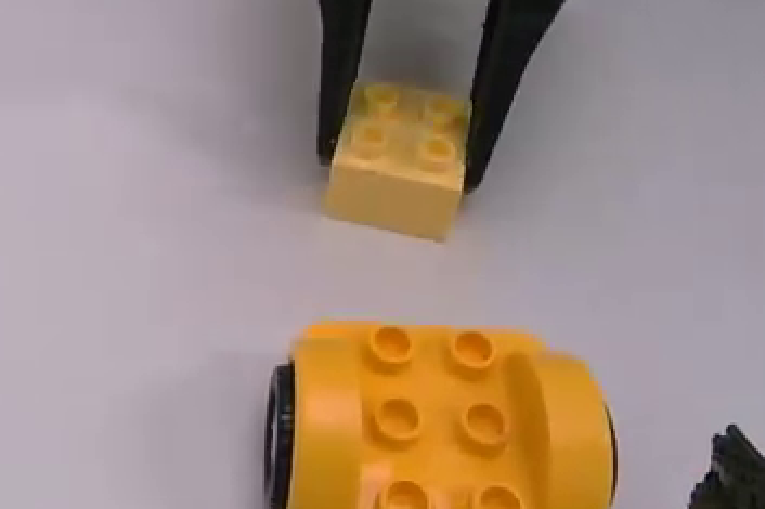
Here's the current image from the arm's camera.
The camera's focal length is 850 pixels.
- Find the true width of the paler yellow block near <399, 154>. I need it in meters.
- 0.032 m
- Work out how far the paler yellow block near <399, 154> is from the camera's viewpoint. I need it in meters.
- 0.212 m
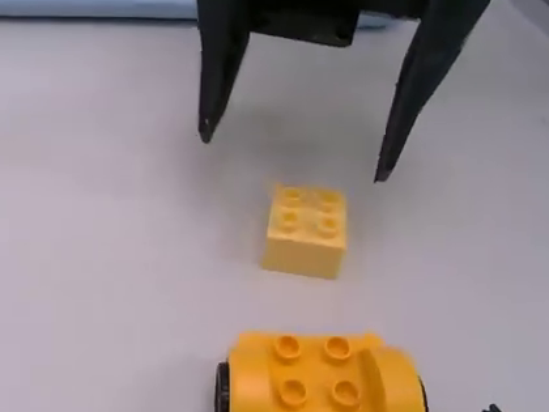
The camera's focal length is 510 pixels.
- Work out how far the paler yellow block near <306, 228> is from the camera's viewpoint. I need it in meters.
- 0.211 m
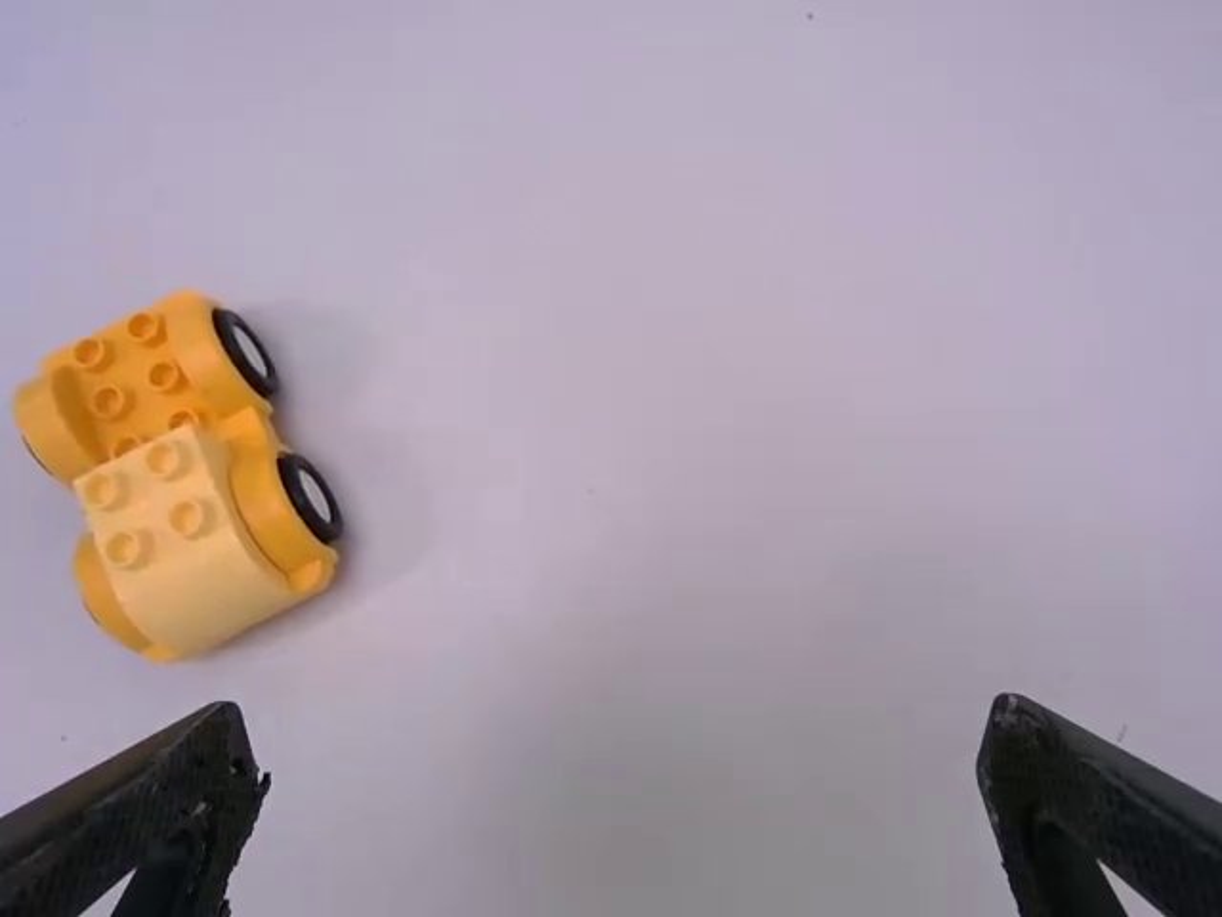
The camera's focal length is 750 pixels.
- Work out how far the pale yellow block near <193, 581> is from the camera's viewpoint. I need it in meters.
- 0.178 m
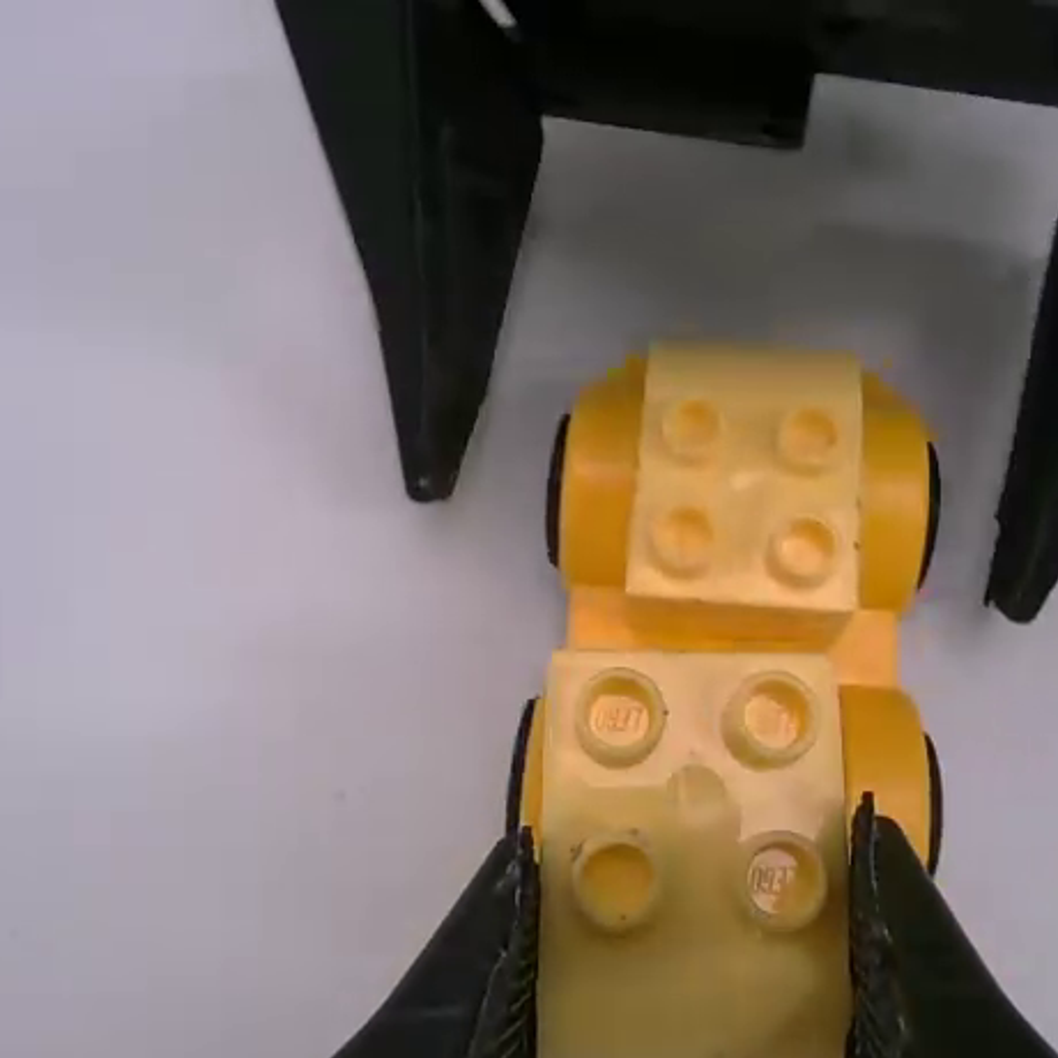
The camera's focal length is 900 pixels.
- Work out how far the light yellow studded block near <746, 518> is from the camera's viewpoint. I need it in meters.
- 0.125 m
